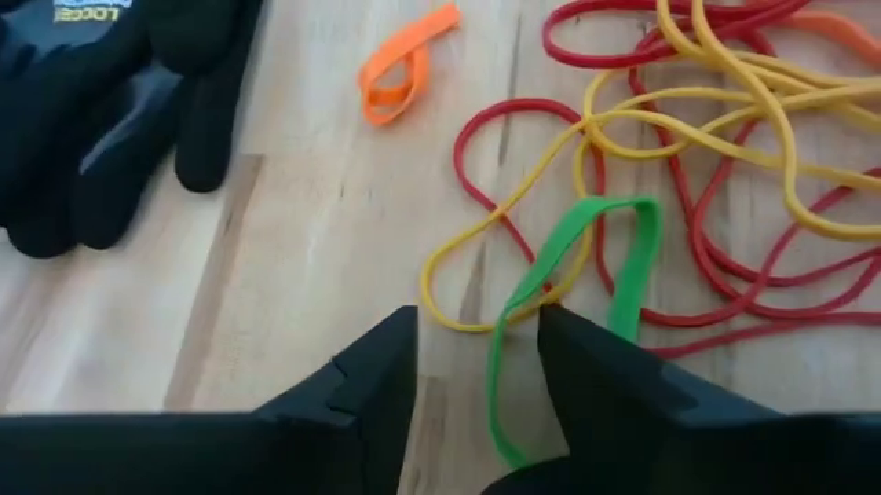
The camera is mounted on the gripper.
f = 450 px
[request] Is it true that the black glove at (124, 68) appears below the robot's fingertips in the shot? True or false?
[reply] False
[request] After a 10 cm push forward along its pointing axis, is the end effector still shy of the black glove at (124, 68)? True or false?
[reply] False
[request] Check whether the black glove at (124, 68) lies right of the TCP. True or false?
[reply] False
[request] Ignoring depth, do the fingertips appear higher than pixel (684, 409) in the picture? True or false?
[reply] True
